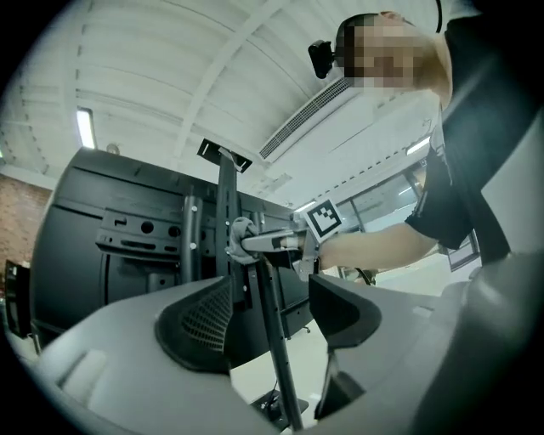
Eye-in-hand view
What's the distance from my viewpoint to the cloth located at 240,231?

Depth: 0.23 metres.

What's the distance from my viewpoint to point 284,158?

Depth: 1.65 metres.

What's the distance from my viewpoint to point 358,174?

Depth: 2.86 metres.

What's the distance from my viewpoint to point 166,268?

Depth: 0.27 metres.

What's the distance from my viewpoint to point 258,273?

Depth: 0.37 metres.

What's the distance from my viewpoint to point 371,171?

Depth: 2.65 metres.

Looking at this photo, what's the depth of point 385,206?

About 2.69 metres from the camera.

